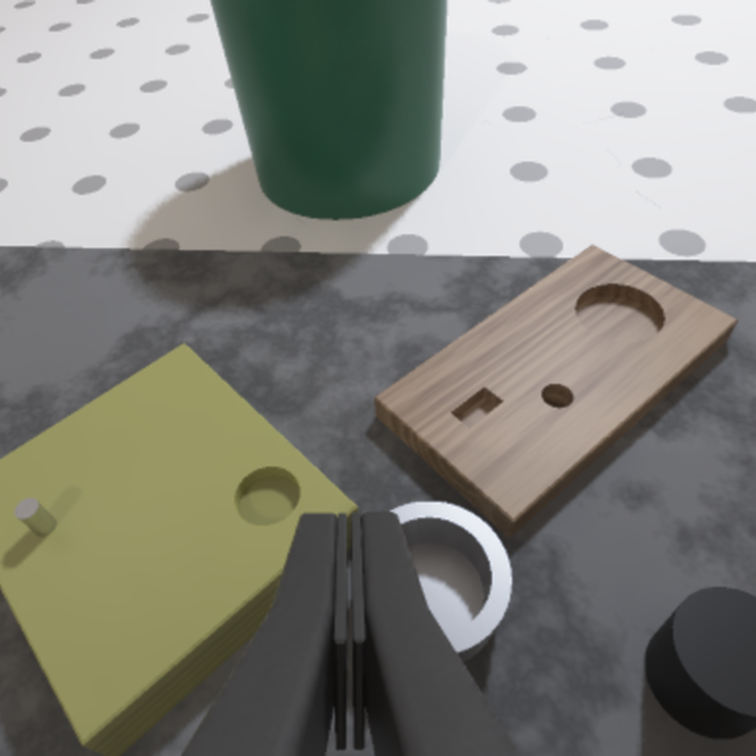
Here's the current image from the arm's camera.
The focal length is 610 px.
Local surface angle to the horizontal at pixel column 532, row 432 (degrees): 0
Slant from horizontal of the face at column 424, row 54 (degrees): 88
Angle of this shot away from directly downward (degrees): 40
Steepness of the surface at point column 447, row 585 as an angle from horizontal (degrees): 0
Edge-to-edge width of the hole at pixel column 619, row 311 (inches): 1
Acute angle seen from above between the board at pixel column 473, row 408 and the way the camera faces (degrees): 54
